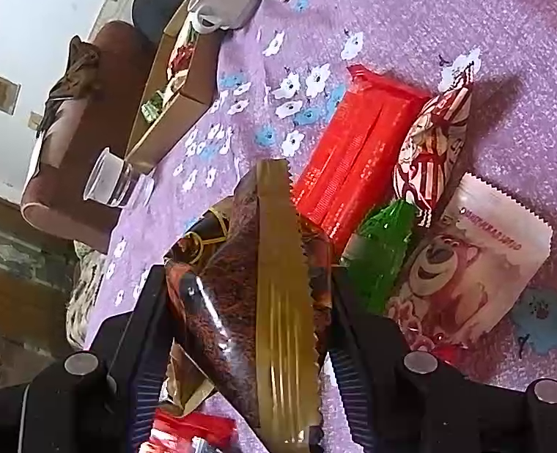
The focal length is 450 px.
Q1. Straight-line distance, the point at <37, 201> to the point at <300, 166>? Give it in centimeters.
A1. approximately 133.3 cm

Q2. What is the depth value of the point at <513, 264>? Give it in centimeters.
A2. approximately 12.1 cm

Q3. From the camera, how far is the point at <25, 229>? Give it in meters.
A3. approximately 3.134 m

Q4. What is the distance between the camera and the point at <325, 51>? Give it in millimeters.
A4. approximately 290 mm

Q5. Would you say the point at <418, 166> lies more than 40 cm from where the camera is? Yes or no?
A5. no

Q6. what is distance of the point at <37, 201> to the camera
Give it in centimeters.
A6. approximately 133.5 cm

